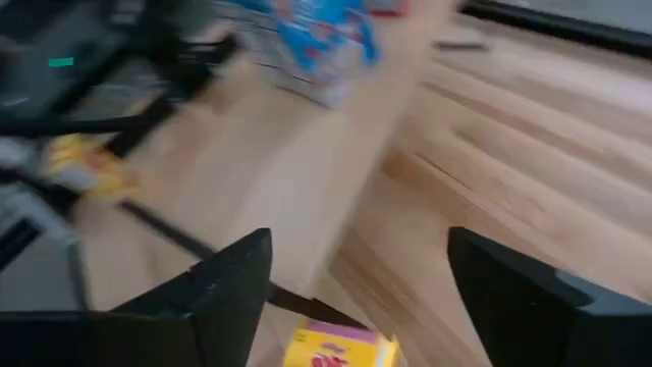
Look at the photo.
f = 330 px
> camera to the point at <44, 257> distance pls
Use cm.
about 71.4 cm
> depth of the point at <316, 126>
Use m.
about 0.312 m
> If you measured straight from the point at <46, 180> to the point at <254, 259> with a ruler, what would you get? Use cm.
about 89.8 cm
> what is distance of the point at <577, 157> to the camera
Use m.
about 0.339 m
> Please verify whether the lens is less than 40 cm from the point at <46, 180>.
no
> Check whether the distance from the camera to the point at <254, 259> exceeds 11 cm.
no
